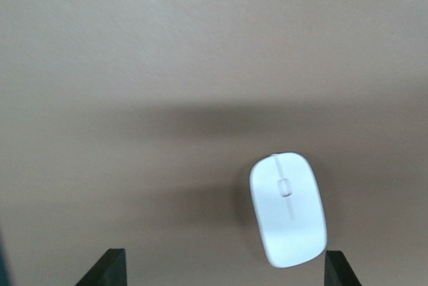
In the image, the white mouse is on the right.
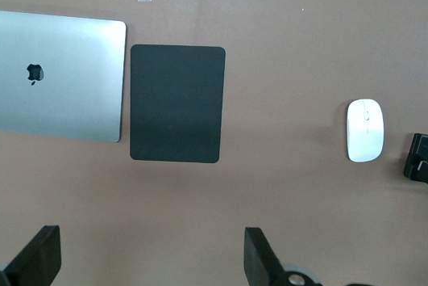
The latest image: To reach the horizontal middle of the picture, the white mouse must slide left.
